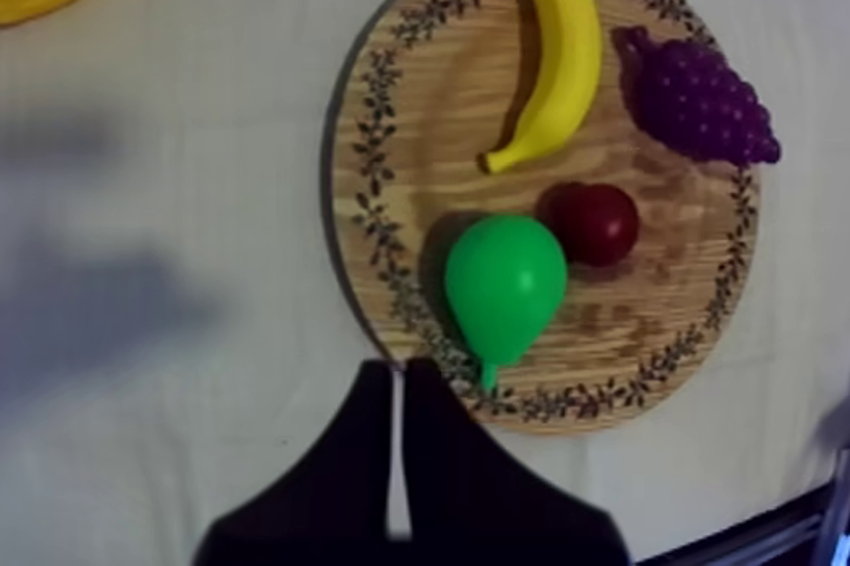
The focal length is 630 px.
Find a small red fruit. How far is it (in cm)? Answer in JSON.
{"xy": [591, 214], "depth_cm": 36.0}
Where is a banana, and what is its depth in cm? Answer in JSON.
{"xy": [568, 75], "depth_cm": 35.3}
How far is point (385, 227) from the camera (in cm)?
36.1
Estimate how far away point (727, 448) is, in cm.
44.7
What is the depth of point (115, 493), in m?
0.326
